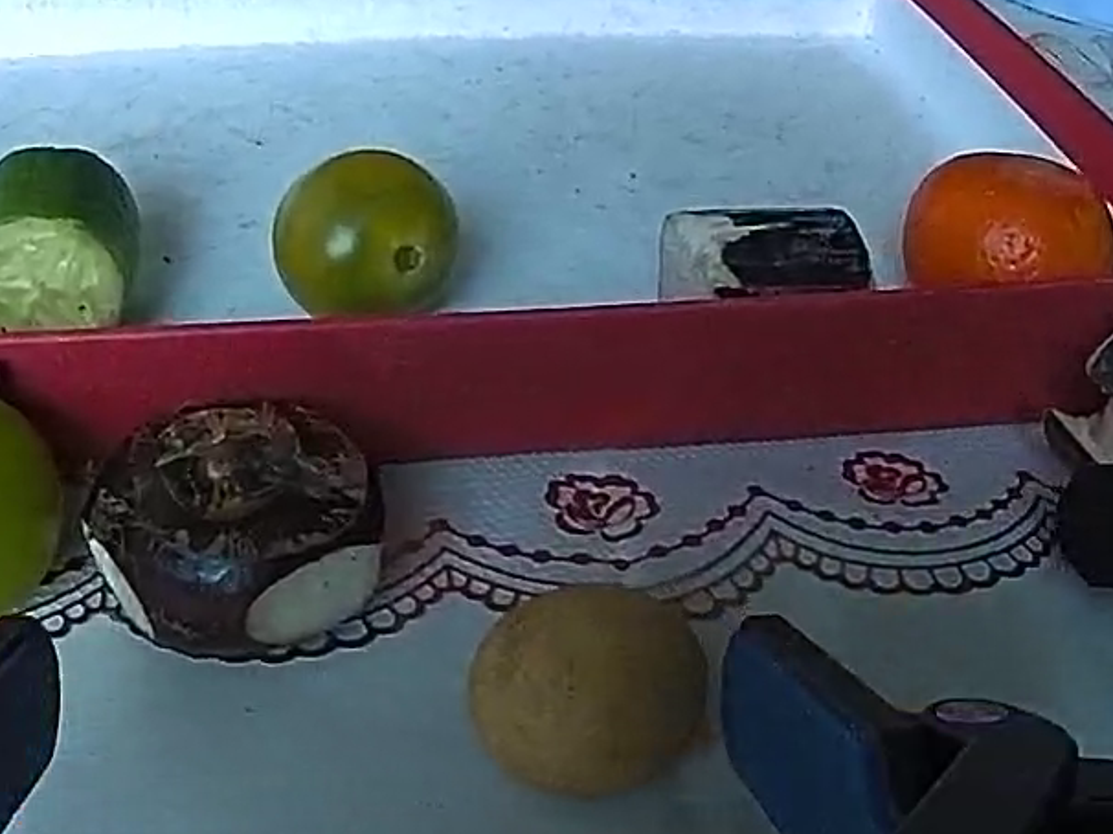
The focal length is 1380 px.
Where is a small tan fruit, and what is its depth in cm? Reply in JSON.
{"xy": [586, 682], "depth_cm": 16.5}
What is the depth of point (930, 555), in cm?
21.0
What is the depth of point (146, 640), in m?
0.20
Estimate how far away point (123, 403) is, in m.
0.21
